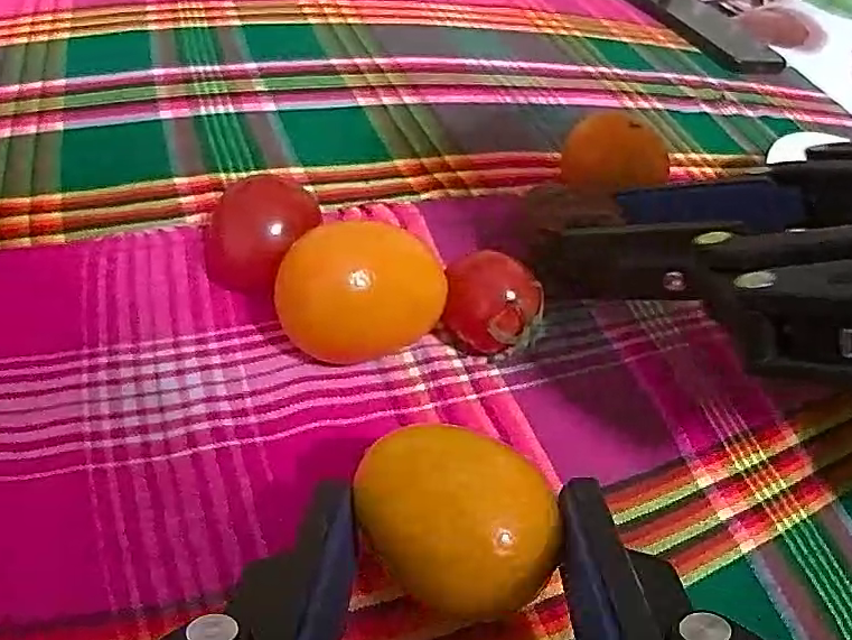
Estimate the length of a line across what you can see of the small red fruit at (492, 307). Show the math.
Actual size: about 2.5 cm
Endpoints: (488, 354), (499, 252)
Size in pixels = sqrt((499 - 488)^2 + (354 - 252)^2) = 103 px
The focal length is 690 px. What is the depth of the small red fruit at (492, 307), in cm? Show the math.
Depth = focal length * actual size / size in pixels = 690 * 2.5 / 103 = 16.7 cm
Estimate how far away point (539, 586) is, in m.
0.109
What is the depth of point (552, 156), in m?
0.253
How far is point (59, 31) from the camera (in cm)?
24.5
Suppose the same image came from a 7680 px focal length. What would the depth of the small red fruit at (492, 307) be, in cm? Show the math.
Depth = focal length * actual size / size in pixels = 7680 * 2.5 / 103 = 186.4 cm
